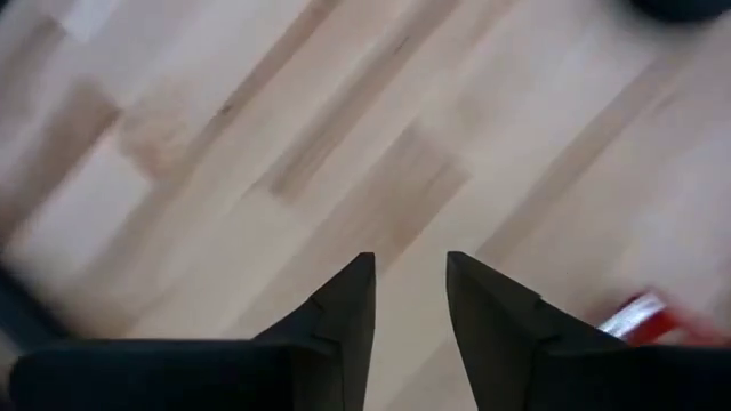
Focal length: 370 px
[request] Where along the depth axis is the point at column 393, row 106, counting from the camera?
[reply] 209 mm.
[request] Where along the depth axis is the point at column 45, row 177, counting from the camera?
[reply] 220 mm.
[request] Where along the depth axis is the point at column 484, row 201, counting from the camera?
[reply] 204 mm.
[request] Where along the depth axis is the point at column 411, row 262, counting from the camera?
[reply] 206 mm.
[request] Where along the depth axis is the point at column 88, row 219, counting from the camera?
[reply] 218 mm.
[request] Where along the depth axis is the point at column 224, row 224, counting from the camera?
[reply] 213 mm.
